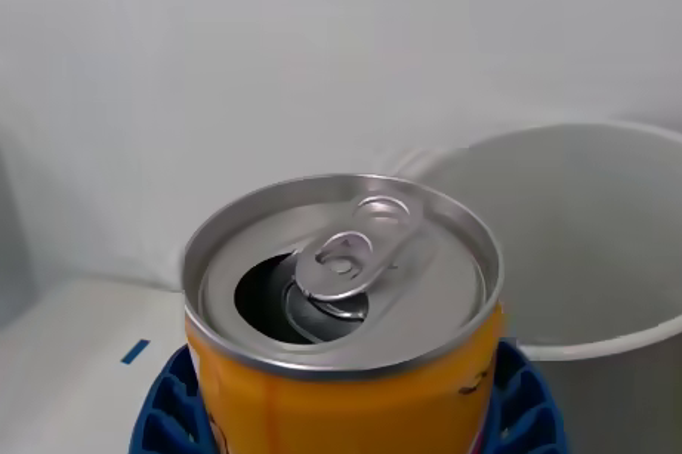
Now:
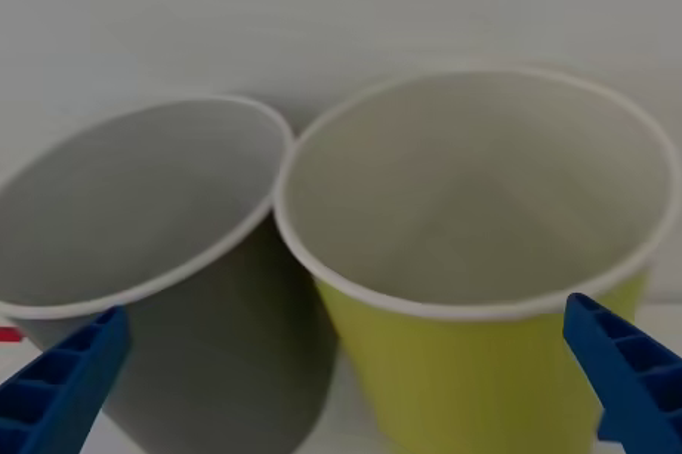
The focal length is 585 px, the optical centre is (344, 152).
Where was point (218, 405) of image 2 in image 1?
out of view
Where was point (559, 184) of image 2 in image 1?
out of view
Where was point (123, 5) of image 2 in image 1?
[522, 16]
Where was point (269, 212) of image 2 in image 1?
out of view
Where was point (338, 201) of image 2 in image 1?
out of view
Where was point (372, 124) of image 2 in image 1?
out of view
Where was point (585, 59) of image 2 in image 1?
out of view
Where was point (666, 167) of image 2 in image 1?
out of view
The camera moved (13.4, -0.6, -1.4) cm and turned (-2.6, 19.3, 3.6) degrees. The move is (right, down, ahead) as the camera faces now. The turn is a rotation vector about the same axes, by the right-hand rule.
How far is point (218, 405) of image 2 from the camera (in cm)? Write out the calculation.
In image 1: out of view, so can't triangulate
Depth by eye ≈ 35.9 cm
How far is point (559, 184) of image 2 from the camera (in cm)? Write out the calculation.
In image 1: out of view, so can't triangulate
Depth by eye ≈ 37.9 cm
